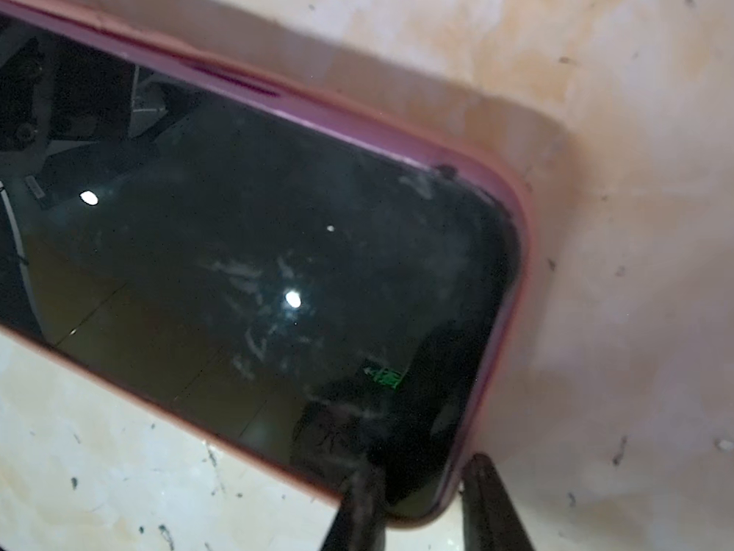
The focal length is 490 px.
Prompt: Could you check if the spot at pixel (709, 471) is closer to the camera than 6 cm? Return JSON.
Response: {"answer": false}

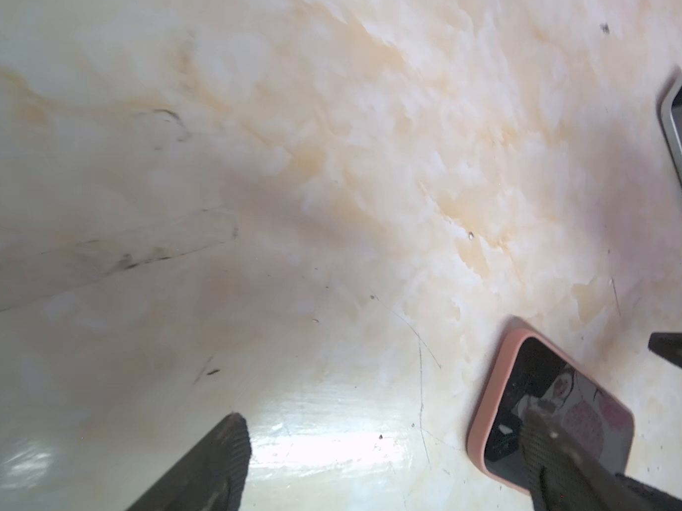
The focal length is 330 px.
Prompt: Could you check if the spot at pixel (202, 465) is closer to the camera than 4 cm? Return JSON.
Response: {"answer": false}

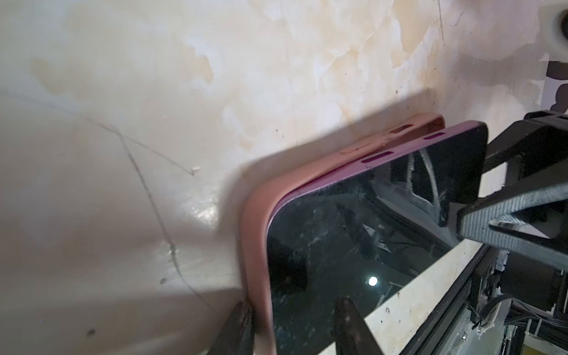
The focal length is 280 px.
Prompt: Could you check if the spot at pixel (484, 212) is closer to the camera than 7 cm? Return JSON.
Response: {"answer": false}

